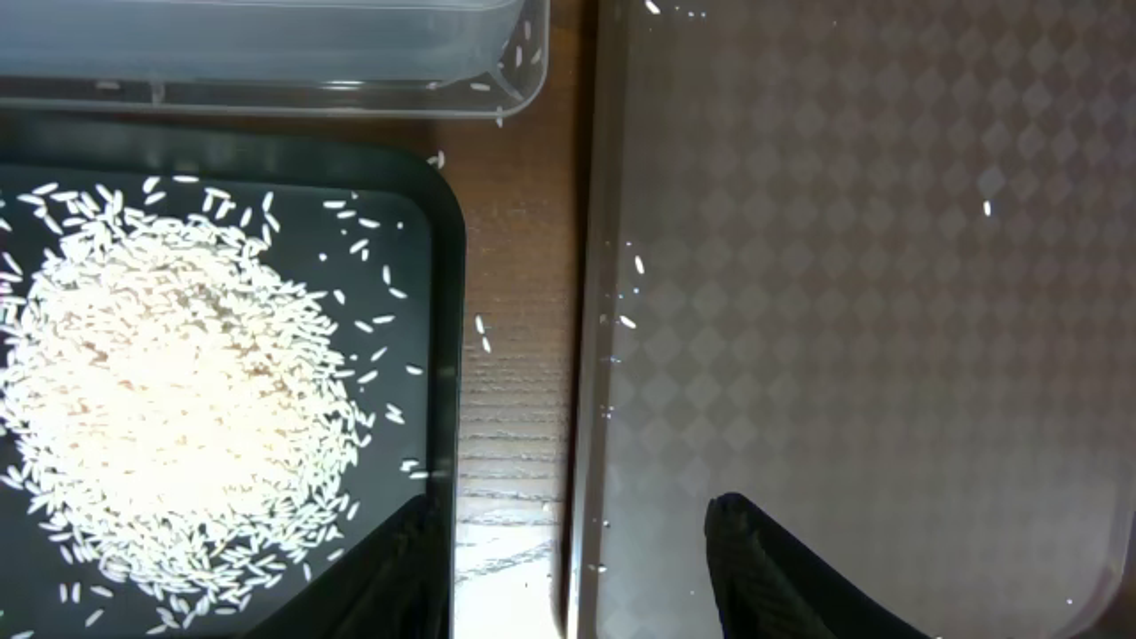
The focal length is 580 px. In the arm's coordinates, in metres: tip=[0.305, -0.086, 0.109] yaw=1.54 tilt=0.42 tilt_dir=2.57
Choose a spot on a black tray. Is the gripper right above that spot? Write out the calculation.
Black tray: at (77, 153)
Spot straight below the gripper: (495, 378)
Error right in the picture ~ -0.127 m
Error up in the picture ~ 0.074 m
Picture right, in the arm's axes = (cos(yaw), sin(yaw)) = (cos(1.54), sin(1.54)) = (0.031, 1.000)
Picture up, in the arm's axes = (-sin(yaw), cos(yaw)) = (-1.000, 0.031)
Move = error right * picture right + error up * picture up = -0.127 * (0.031, 1.000) + 0.074 * (-1.000, 0.031) = (-0.078, -0.125) m
New position = tip + move = (0.305, -0.086) + (-0.078, -0.125) = (0.227, -0.211) m
Length of the move = sqrt((-0.078)**2 + (-0.125)**2) = 0.147 m
Lined up (within 0.02 m)? 0.147 >= 0.02, so no
